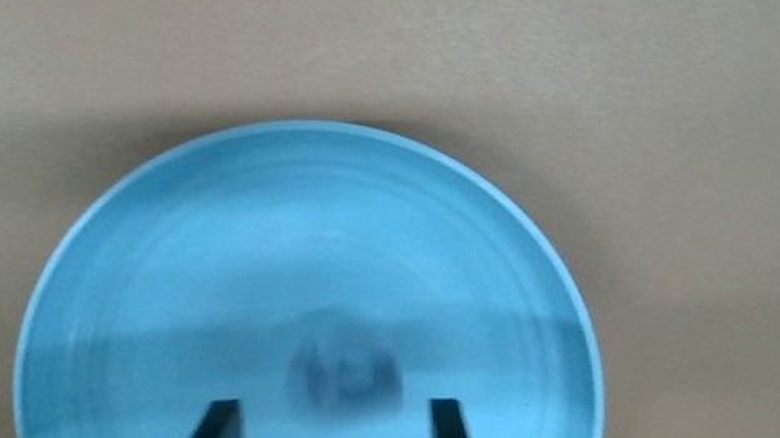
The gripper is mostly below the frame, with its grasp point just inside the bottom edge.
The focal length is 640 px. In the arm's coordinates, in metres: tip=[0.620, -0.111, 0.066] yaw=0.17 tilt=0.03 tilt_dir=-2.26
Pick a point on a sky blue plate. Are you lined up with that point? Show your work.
Sky blue plate: pixel (328, 275)
Going straight down, the gripper lands at: (348, 342)
Error right in the picture ≈ -0.007 m
Error up in the picture ≈ 0.024 m
Picture right, in the arm's axes = (cos(yaw), sin(yaw)) = (cos(0.17), sin(0.17)) = (0.986, 0.169)
Picture up, in the arm's axes = (-sin(yaw), cos(yaw)) = (-0.169, 0.986)
Move = error right × picture right + error up × picture up = -0.007 × (0.986, 0.169) + 0.024 × (-0.169, 0.986) = (-0.011, 0.022) m
Target = tip + move = (0.620, -0.111) + (-0.011, 0.022) = (0.609, -0.089) m
Length of the move = √((-0.011)² + 0.022²) = 0.025 m
Lined up (within 0.02 m)? 0.025 ≥ 0.02, so no
